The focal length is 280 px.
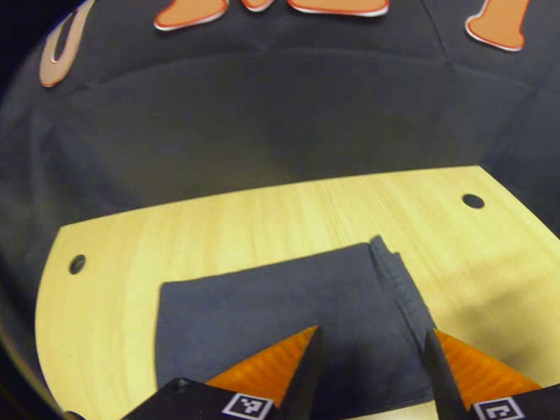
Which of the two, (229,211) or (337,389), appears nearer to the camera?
(337,389)

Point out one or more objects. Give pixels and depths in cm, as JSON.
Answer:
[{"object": "dark jeans", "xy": [286, 319], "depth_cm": 29.3}, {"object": "light wooden table", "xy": [226, 226], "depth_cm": 43.7}]

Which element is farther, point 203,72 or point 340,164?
point 340,164

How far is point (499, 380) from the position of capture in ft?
0.184

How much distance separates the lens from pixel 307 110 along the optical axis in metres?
0.422

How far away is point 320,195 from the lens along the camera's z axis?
1.582 ft

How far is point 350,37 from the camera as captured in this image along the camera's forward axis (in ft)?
1.063

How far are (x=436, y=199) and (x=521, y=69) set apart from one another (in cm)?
35.8

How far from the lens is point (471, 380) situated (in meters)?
0.063

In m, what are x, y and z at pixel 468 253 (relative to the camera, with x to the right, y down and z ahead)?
(0.277, 0.075, 0.329)

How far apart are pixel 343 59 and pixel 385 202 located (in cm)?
28.5

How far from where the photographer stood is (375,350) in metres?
0.242

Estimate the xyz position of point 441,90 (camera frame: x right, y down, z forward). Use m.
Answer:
(0.259, -0.250, 0.372)

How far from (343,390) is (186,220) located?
37.7cm

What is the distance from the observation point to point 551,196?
0.492 m

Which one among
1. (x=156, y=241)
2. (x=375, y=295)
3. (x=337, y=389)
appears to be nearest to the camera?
(x=337, y=389)

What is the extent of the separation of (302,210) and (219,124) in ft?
0.713

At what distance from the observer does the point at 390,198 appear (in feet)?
1.483
